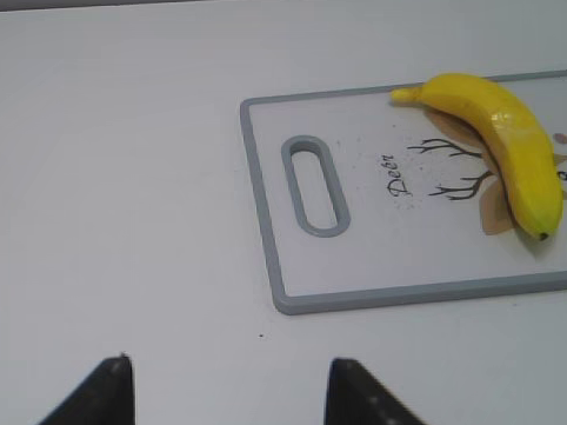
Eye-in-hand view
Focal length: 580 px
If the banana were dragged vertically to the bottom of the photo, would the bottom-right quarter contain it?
yes
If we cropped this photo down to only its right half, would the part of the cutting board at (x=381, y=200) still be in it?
yes
